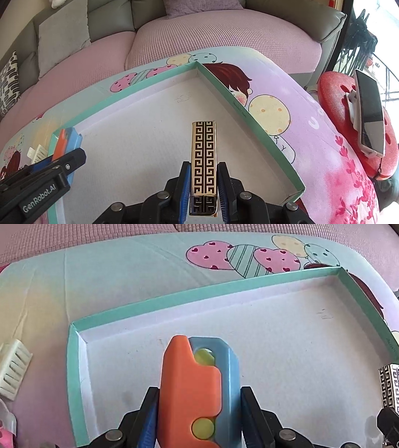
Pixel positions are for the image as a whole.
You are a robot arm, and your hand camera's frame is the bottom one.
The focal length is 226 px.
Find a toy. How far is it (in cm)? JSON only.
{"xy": [200, 402], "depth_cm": 10.0}
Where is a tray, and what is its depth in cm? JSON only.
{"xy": [78, 377], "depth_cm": 14.4}
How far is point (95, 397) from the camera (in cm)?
15.6
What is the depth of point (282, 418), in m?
0.16
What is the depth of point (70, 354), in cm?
14.5
